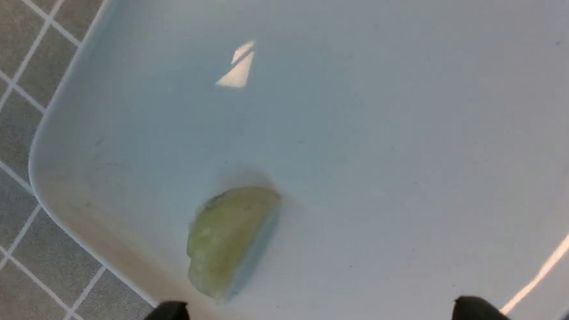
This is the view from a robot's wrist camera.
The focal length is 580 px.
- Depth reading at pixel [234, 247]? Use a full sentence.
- From the lens, pixel [234, 247] is about 283 millimetres away.
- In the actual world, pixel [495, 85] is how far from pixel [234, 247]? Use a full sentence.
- A string stretched from pixel [495, 85] to pixel [234, 247] would measure 140 millimetres.
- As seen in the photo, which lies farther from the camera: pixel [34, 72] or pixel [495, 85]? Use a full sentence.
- When pixel [34, 72] and pixel [495, 85] are compared by camera distance, the farther is pixel [34, 72].
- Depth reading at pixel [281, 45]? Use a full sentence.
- The distance between the camera and pixel [281, 45] comes out to 267 millimetres.
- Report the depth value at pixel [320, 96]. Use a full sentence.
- Pixel [320, 96] appears at a camera distance of 266 millimetres.
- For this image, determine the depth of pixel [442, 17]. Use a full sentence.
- The distance between the lens and pixel [442, 17] is 248 millimetres.
